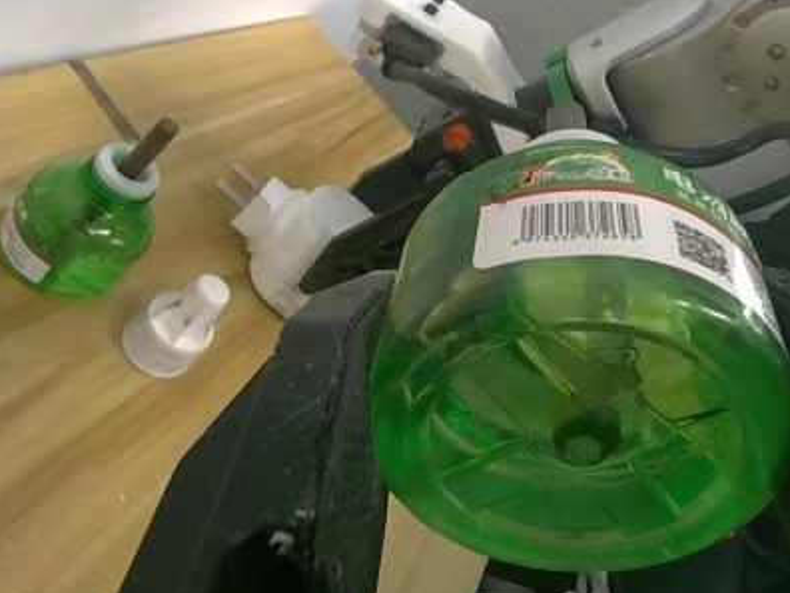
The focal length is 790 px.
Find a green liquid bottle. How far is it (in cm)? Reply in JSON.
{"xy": [74, 230], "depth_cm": 27.2}
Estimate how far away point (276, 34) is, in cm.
53.2
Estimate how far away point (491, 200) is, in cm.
8.6
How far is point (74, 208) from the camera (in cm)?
27.2
